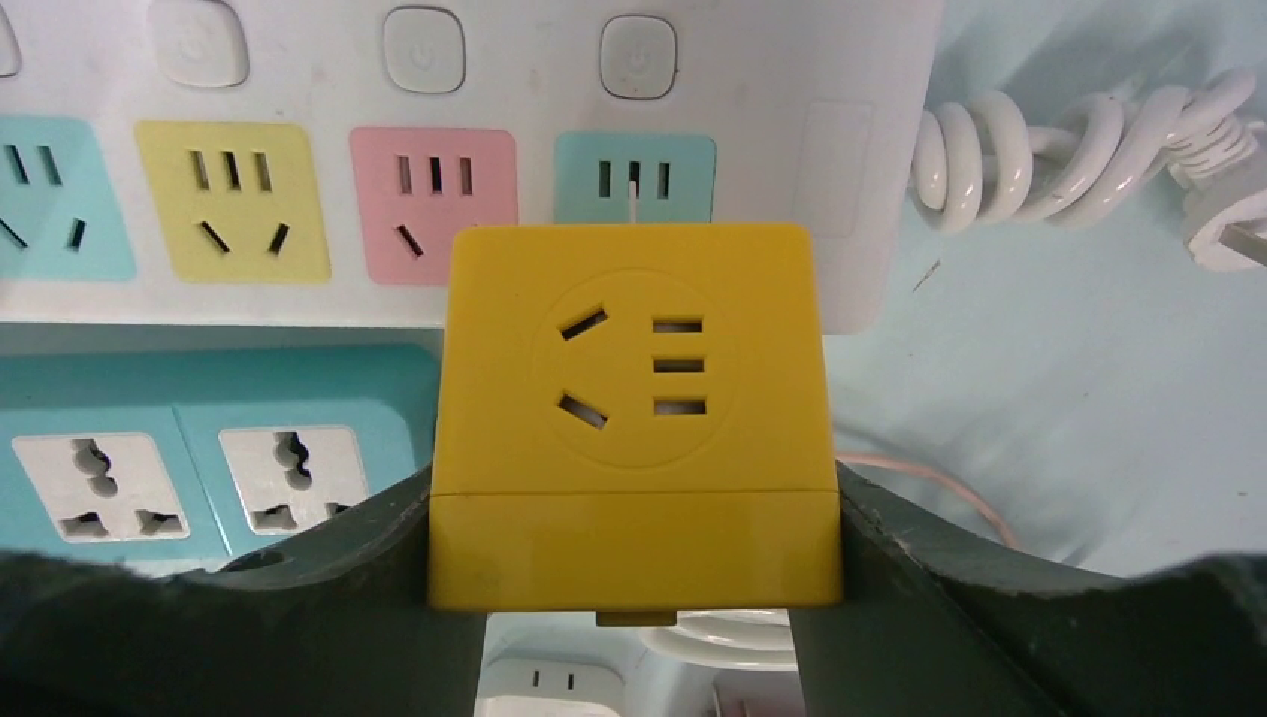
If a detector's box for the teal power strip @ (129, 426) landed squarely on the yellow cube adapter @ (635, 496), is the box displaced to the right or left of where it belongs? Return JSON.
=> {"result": "right"}
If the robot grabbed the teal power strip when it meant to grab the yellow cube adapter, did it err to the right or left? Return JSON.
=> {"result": "left"}
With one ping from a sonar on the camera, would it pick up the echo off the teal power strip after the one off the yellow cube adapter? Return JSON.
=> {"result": "yes"}
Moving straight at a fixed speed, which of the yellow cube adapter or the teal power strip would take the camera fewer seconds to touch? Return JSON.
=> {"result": "the yellow cube adapter"}
